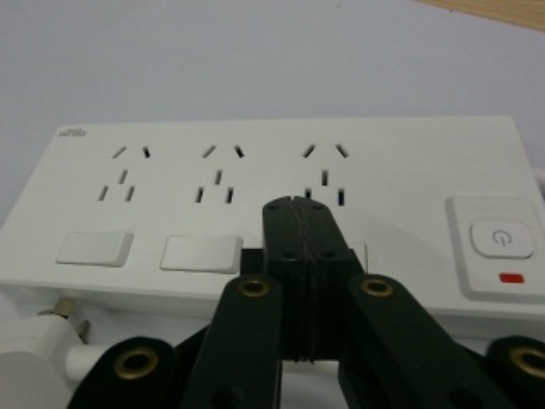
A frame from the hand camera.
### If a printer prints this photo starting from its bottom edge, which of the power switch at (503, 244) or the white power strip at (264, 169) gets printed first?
The power switch.

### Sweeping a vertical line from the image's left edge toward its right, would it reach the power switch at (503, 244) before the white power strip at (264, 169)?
No.

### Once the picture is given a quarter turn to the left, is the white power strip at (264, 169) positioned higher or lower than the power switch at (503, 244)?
Lower.

